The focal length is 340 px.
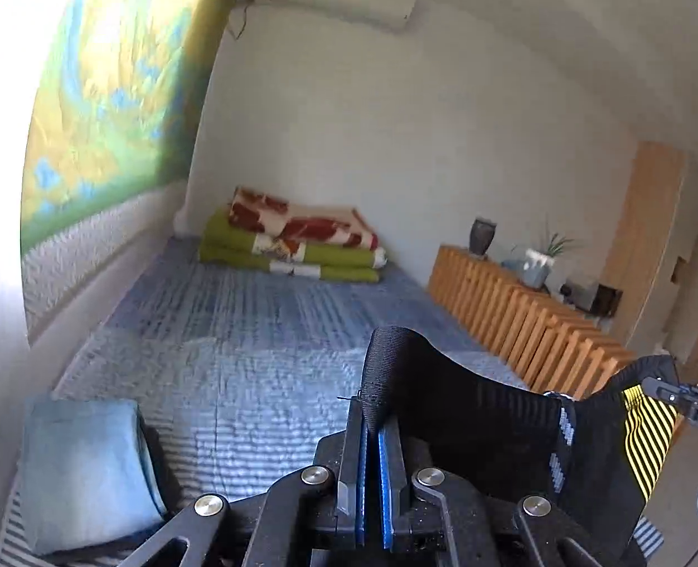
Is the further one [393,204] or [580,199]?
[580,199]

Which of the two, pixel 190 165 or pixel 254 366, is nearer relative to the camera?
pixel 254 366

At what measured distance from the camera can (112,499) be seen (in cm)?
34.1

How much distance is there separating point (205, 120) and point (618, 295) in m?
3.948

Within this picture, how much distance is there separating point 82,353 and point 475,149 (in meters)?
2.424

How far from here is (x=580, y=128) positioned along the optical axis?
7.542ft

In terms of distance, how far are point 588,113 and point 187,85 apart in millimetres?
3097

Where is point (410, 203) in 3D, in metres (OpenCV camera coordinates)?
(0.392, -0.529, 2.182)

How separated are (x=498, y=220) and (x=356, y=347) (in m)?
1.808

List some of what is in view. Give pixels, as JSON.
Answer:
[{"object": "folded blue-grey cloth", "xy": [86, 471]}, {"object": "pants", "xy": [481, 421]}]

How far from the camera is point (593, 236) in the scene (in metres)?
2.760

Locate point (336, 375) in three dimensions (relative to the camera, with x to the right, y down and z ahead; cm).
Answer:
(-3.6, 25.5, 93.3)

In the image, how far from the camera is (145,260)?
4.266 ft

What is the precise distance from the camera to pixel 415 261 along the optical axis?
2.323 metres

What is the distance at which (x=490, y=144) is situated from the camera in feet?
7.107

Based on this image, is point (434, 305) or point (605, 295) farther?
point (605, 295)

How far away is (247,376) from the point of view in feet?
2.769

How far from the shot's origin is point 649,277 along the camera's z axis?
97.87 inches
